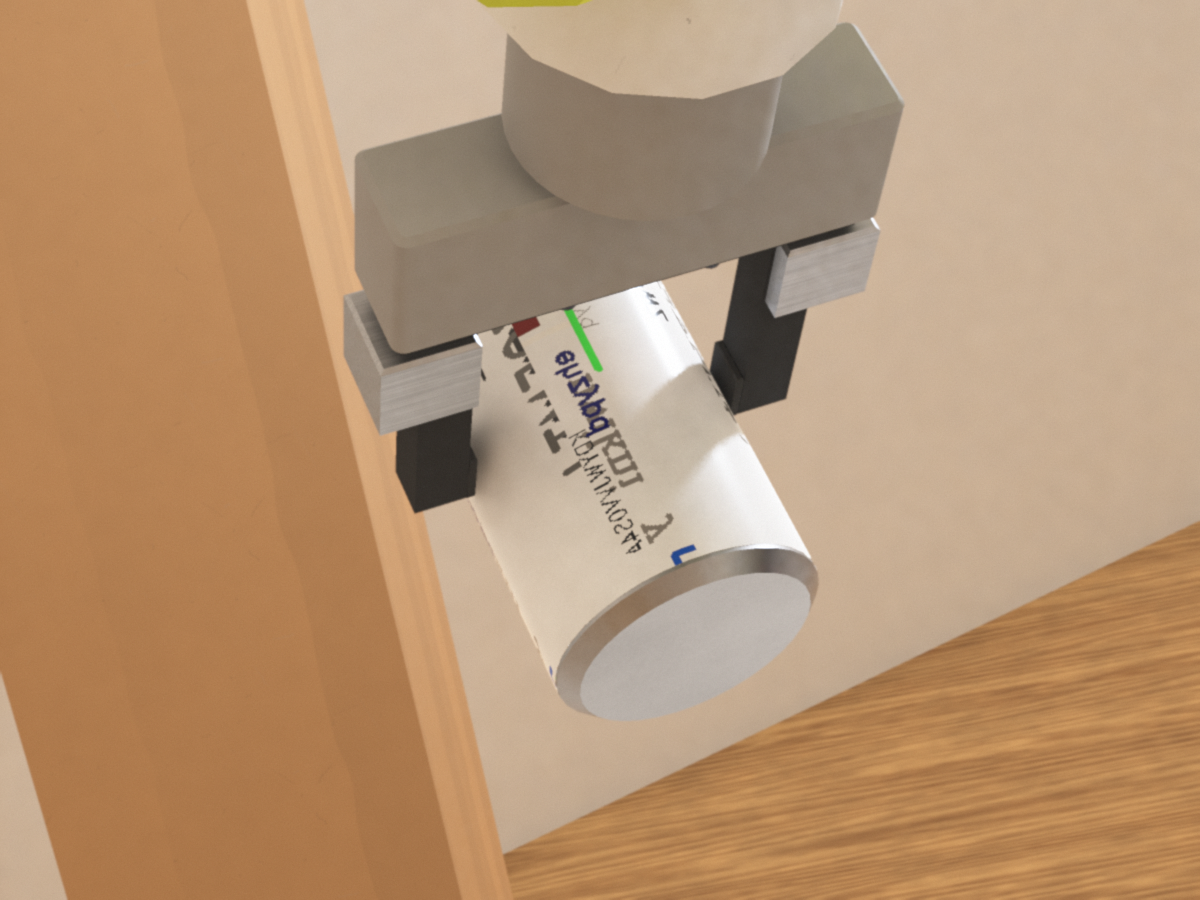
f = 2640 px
What distance separates the spot at (526, 52) from the camera? Roughly is fine. Don't use digits.
Answer:
Forty-nine centimetres.
Estimate how far from the lens the can at (631, 510) is. Roughly is fine. Don't use digits.
Answer:
Fifty-nine centimetres.
what is distance of the spot at (987, 683) to the camera
Roughly is fine. Don't use digits.
Answer:
Three hundred twenty-seven centimetres.
